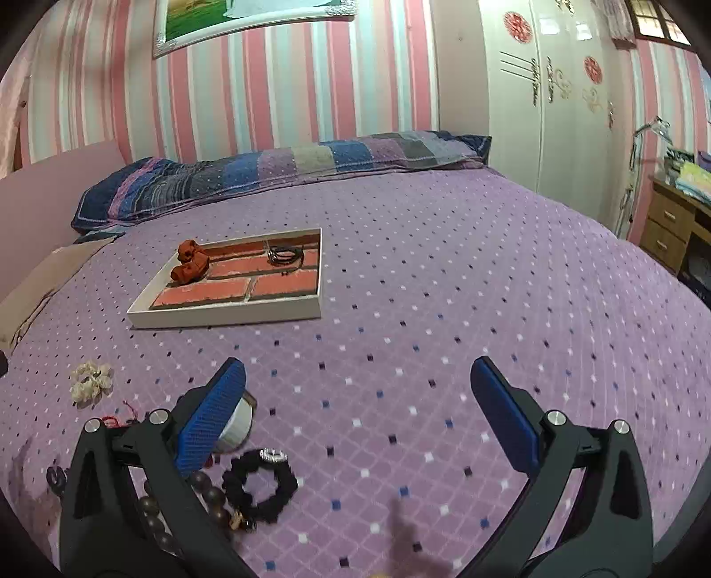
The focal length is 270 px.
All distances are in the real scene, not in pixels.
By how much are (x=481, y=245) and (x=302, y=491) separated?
0.501 meters

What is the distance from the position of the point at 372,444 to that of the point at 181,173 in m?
1.538

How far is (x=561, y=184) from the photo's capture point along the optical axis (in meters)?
1.310

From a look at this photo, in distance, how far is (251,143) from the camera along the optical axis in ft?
4.871

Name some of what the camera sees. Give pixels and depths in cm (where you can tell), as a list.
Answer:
- black bead bracelet (260,485)
- white wardrobe (547,111): 105.0 cm

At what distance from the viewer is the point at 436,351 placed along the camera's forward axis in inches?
11.36

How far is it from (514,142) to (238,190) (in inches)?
54.61

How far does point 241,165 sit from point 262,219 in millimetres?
530

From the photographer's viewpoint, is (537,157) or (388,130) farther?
(388,130)

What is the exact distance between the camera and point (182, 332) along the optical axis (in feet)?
1.111

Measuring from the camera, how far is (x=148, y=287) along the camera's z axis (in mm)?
394

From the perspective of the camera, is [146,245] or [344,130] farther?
[344,130]

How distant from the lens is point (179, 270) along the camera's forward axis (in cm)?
43.9

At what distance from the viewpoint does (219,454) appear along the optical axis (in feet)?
0.620

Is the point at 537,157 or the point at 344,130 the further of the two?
the point at 344,130

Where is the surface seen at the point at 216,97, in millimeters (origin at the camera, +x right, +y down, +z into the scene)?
(-868, -1162, 1263)

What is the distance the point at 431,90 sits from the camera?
1468 millimetres

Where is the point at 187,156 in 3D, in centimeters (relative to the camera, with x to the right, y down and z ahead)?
(-109.6, -82.8, 141.9)
